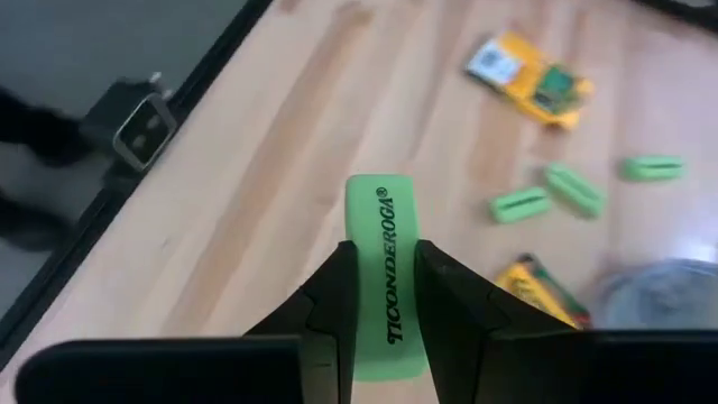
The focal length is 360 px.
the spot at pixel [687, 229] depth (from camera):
0.328 m.
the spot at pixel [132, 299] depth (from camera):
0.243 m.
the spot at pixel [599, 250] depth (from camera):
0.305 m.
